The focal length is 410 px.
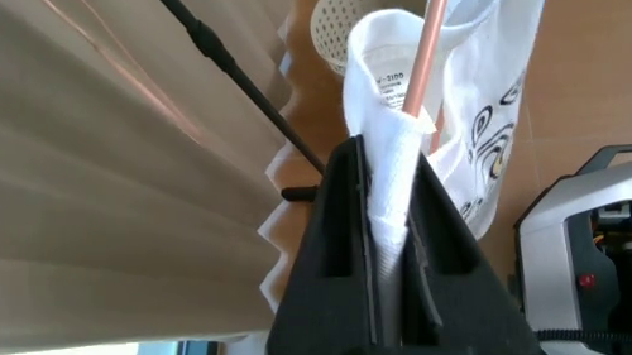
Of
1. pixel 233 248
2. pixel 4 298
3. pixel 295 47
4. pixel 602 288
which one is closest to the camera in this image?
pixel 4 298

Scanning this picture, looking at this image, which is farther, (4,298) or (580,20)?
(580,20)

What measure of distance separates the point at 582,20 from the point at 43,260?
1.505 m

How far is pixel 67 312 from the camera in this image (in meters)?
0.605

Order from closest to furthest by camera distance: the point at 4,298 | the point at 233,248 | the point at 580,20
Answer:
the point at 4,298 < the point at 233,248 < the point at 580,20

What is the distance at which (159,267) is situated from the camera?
2.661ft

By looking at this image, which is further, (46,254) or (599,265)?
(599,265)

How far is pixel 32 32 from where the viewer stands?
0.563m

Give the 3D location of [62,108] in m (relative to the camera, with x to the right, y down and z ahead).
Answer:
(-0.374, -0.103, 0.637)

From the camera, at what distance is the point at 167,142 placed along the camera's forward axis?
84.0 centimetres

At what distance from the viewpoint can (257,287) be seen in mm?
1228

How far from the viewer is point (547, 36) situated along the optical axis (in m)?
1.264

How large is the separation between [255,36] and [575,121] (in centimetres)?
96.7

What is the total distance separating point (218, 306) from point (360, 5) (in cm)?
97.9

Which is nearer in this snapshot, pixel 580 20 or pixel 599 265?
pixel 599 265

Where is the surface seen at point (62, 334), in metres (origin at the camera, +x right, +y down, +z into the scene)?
(-0.339, 0.210, 0.583)

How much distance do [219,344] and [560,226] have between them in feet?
3.365

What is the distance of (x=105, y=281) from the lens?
696mm

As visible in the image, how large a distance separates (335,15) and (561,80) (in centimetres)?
71.9

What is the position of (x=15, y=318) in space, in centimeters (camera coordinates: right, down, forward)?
(-36.4, 17.2, 53.1)

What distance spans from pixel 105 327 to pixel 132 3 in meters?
0.557

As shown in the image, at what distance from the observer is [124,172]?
0.784 metres

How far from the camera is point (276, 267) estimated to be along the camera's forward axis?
1.294 metres
